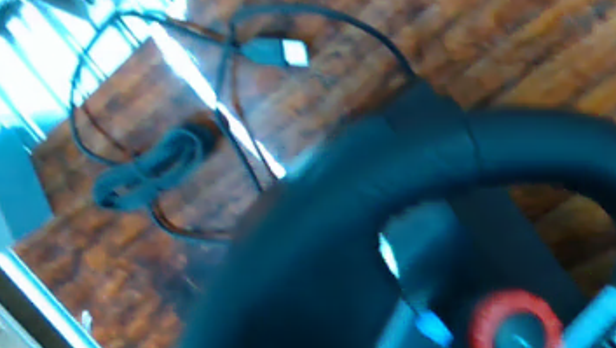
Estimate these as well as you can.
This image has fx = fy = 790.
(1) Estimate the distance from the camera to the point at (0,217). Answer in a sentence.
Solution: The camera's distance to the point at (0,217) comes out to 55.1 cm.
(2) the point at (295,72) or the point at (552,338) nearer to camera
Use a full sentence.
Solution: From the camera's viewpoint, the closer of the point at (295,72) and the point at (552,338) is the point at (552,338).
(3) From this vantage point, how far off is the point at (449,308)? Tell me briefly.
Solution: The point at (449,308) sits 30.1 cm from the camera.
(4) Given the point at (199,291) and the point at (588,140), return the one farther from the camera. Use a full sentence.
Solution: Seen from the camera, of the point at (199,291) and the point at (588,140) the further one is the point at (199,291).
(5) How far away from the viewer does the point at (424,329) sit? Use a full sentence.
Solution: From the viewpoint of this photo, the point at (424,329) is 27.5 cm away.
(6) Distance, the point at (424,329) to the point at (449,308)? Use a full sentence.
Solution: The estimated distance from the point at (449,308) to the point at (424,329) is 2.9 cm.
